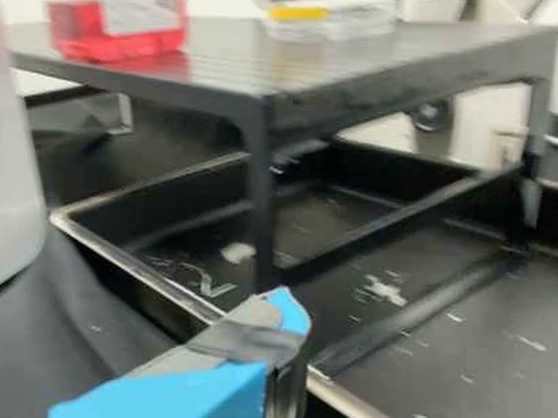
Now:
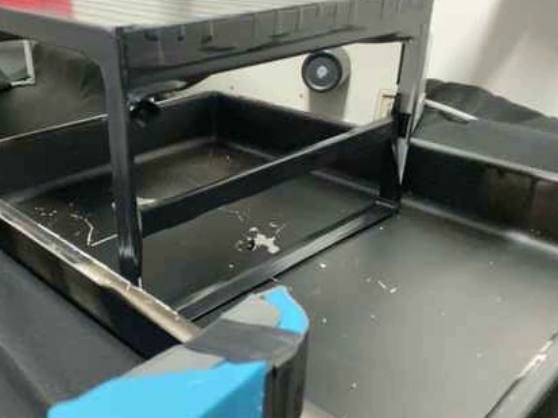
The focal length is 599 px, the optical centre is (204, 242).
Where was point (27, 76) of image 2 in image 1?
[123, 125]
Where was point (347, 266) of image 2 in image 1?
[481, 319]
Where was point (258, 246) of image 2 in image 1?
[382, 297]
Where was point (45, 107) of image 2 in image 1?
[145, 155]
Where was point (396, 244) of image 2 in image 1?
[532, 294]
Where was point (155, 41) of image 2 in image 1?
[301, 104]
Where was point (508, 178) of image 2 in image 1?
out of view
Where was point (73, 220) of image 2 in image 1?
[188, 270]
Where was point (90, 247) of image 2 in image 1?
[212, 299]
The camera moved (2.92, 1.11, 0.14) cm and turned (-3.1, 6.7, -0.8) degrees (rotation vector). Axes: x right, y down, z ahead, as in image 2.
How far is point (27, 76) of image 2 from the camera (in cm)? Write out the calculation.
Same point in image 1: (123, 125)
Lens distortion: small
Without the rotation = (123, 125) rotated by (3.1, -6.7, 0.8) degrees = (51, 86)
Parallax in x = 51 - 27 = 24 px
Pixels from centre = 51 - 204 = -153 px
Depth = (focal length · move right - pixels from centre · move ahead) / parallax = (599 · 2.92 - (-153) · 0.14) / 24 = (1749.08 - (-21.42)) / 24 = 1770.5 / 24 = 73.8 cm
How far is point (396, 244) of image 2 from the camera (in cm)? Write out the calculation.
Same point in image 1: (532, 294)
Lens distortion: too large to triangulate
Estimated depth ≈ 37.8 cm
